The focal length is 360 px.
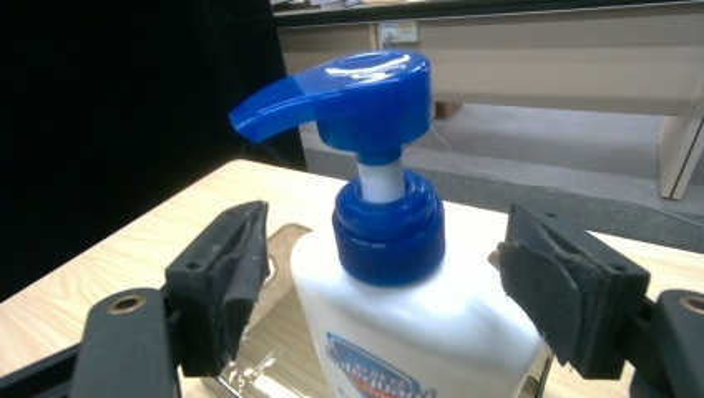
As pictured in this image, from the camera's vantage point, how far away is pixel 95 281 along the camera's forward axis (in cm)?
47.7

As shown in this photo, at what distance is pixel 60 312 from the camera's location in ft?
1.432

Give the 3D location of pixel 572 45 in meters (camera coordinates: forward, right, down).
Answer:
(1.201, 0.740, -0.514)

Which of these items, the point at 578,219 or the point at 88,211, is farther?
the point at 578,219

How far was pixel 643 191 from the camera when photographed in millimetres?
1372

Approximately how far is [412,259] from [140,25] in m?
1.422

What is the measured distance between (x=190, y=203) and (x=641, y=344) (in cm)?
63.3

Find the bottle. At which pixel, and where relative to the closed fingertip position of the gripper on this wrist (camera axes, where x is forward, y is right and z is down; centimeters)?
(399, 330), offset (0.1, 0.6, 3.5)

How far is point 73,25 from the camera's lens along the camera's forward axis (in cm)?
104.5

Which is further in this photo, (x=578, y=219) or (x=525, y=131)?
(x=525, y=131)

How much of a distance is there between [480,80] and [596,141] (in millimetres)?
744

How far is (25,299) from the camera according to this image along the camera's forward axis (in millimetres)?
469

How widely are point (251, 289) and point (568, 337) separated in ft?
0.228

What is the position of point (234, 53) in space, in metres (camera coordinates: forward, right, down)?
(1.391, -0.451, -0.560)

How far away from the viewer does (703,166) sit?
1.391m

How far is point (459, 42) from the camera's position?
1.381m

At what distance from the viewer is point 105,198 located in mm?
1195

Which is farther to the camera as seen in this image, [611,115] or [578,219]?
[611,115]
